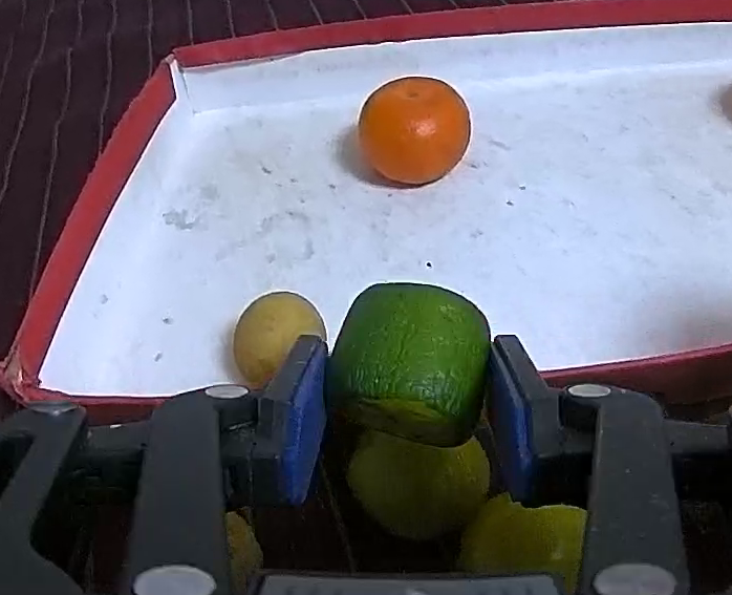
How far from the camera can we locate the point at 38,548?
2.86 inches

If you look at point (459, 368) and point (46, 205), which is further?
point (46, 205)

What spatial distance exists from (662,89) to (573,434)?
257 millimetres

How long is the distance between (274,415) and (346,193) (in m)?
0.20

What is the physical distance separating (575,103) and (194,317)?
0.18 metres

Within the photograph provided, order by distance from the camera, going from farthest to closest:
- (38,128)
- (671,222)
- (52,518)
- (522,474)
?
1. (38,128)
2. (671,222)
3. (522,474)
4. (52,518)

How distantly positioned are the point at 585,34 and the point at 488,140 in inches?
2.77

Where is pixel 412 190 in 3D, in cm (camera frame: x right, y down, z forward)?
(1.8, -4.1, 29.6)

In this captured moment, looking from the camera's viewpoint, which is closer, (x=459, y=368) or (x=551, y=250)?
(x=459, y=368)

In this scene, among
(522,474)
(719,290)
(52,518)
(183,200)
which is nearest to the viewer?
(52,518)

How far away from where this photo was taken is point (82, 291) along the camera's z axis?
0.26 m

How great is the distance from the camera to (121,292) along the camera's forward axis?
0.896 feet

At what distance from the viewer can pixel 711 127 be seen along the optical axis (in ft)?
0.96

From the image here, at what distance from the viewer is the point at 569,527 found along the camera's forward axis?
0.544ft

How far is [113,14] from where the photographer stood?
470mm

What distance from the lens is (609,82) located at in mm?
323

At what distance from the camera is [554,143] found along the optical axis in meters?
0.30

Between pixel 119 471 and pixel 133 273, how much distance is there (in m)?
0.20

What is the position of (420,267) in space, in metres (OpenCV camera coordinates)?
(0.018, -0.010, 0.268)

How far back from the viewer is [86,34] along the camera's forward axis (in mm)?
456

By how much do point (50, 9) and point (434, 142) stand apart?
0.35m

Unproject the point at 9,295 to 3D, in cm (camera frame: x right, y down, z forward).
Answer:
(-14.1, 0.3, 28.9)

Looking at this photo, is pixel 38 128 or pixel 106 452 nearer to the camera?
pixel 106 452
